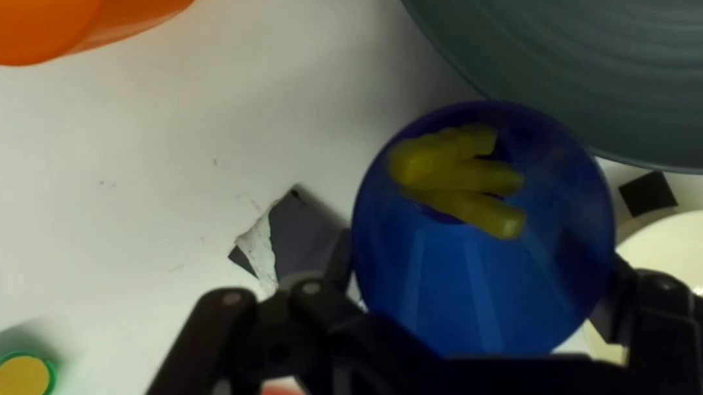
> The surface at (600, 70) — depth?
about 176 millimeters
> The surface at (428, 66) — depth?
about 194 millimeters
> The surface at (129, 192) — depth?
about 236 millimeters
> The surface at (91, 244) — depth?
about 250 millimeters
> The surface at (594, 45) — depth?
about 175 millimeters
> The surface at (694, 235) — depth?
about 177 millimeters
